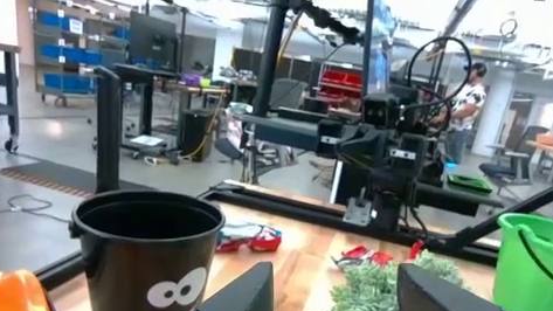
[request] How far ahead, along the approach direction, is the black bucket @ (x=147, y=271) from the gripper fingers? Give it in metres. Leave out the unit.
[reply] 0.203
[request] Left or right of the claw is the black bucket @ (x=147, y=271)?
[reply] left
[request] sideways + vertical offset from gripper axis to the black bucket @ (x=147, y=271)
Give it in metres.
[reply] 0.149 to the left; 0.109 down
